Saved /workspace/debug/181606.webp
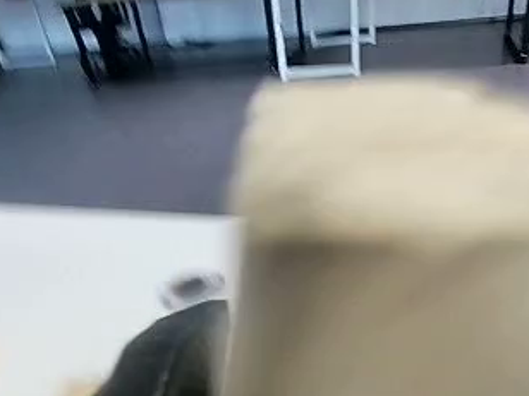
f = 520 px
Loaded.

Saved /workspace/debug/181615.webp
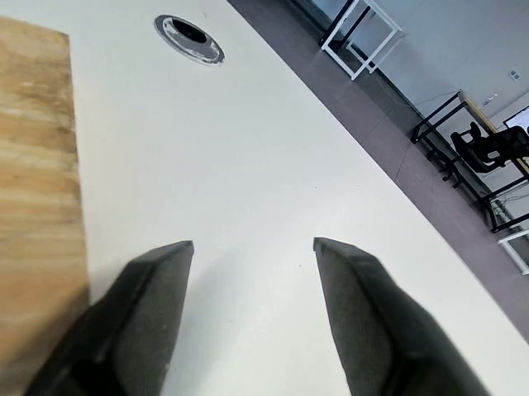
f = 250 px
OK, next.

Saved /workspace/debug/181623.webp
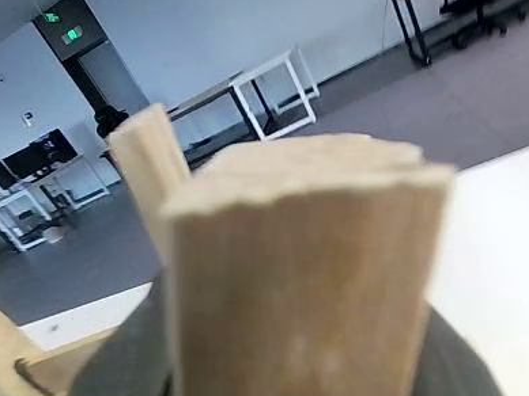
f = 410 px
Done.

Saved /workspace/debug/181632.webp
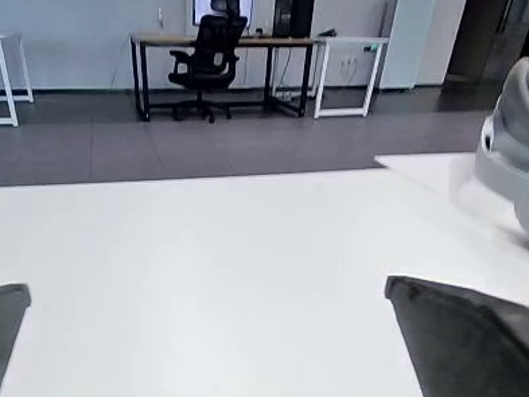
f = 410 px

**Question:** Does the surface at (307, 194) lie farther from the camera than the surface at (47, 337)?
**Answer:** yes

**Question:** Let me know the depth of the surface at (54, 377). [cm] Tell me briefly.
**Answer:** I'd say 19.3 centimeters.

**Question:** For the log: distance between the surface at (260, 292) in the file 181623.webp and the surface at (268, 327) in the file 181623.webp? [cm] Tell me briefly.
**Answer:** Best guess: 0.5 centimeters.

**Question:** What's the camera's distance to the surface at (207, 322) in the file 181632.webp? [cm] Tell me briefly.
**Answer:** Approximately 24.2 centimeters.

